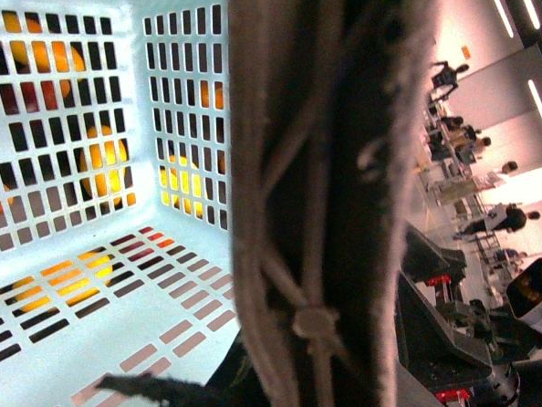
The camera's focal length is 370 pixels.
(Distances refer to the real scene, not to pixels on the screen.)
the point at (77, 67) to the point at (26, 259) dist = 158 mm
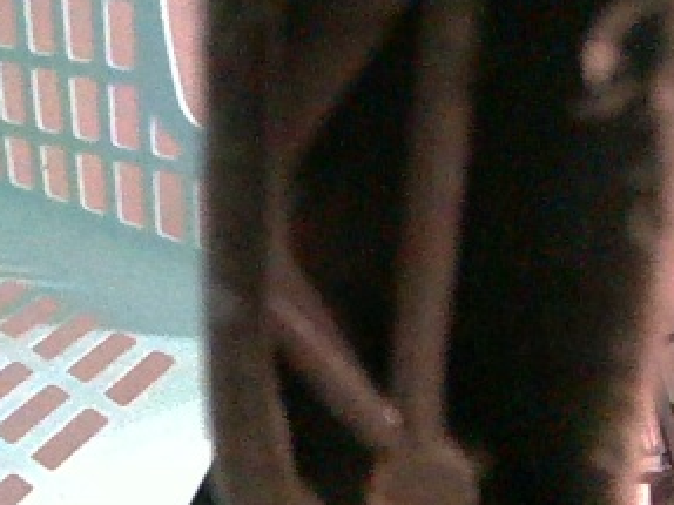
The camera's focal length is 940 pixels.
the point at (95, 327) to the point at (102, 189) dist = 50 mm
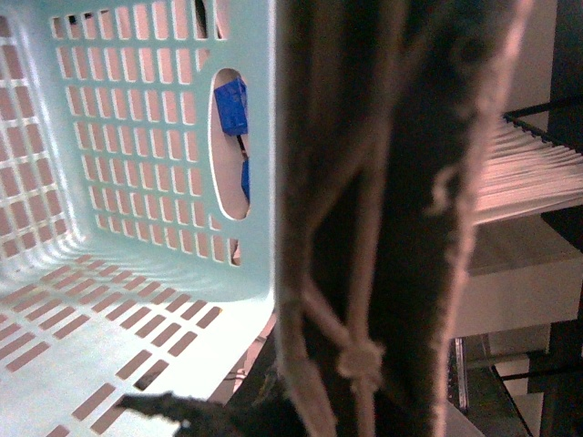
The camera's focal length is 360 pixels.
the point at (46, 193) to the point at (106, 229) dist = 55 mm
